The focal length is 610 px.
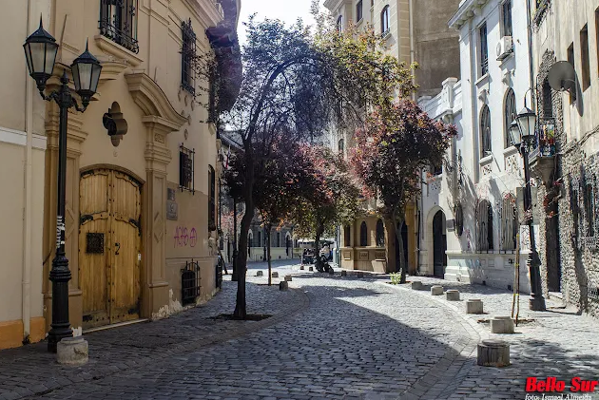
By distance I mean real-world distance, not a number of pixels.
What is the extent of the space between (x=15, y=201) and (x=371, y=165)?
16.9m

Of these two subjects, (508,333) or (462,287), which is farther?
(462,287)

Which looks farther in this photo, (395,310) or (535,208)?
(535,208)

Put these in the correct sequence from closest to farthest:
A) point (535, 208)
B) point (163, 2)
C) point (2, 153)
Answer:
point (2, 153)
point (163, 2)
point (535, 208)

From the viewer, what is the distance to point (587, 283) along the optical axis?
1245 centimetres

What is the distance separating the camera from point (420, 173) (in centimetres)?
2996

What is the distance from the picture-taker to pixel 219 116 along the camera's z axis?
14.0 metres

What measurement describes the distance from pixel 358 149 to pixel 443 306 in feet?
35.8

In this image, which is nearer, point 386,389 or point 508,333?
point 386,389

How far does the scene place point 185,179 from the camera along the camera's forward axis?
1486 cm

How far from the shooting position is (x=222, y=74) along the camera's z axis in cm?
1368

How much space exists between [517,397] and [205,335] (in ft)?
19.2

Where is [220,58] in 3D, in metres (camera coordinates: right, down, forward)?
(-1.85, -3.30, 14.19)

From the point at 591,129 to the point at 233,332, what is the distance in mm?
7767

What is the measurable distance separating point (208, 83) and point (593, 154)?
29.8 feet

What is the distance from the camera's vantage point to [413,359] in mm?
8377

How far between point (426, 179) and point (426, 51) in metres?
7.26

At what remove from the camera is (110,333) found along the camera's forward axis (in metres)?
10.7

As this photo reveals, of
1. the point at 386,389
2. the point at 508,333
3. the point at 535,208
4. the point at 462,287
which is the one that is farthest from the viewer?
the point at 462,287

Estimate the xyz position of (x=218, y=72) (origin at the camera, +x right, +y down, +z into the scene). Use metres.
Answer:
(-1.85, -2.90, 13.85)

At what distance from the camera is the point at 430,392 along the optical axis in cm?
660

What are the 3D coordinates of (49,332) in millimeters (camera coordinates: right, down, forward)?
(-3537, 1873, 8627)

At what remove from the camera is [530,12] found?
1757cm
